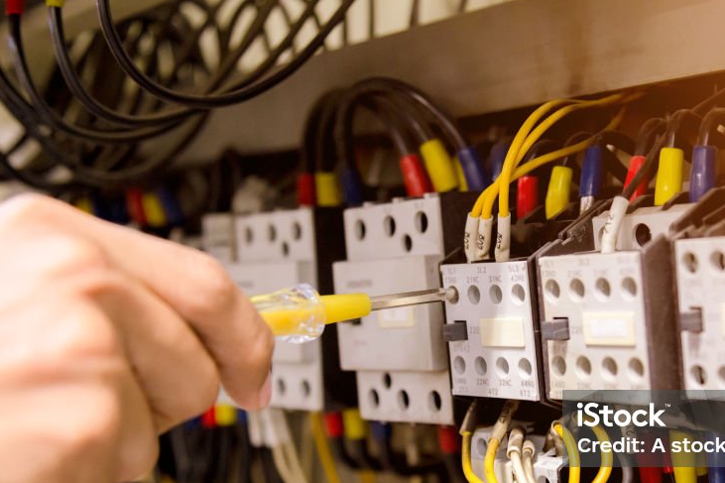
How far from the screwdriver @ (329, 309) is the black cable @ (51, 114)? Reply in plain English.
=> Roughly 0.236 m in a straight line.
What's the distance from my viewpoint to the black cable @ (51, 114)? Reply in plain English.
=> It's 0.649 m away.
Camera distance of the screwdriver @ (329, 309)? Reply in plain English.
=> About 0.490 m.
